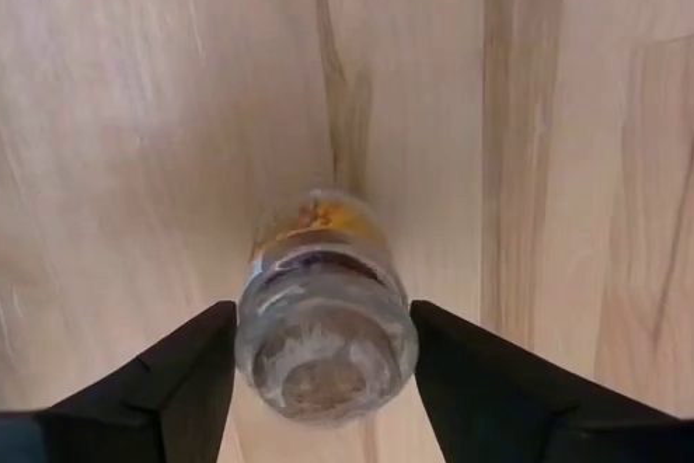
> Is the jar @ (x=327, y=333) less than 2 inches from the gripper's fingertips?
Yes
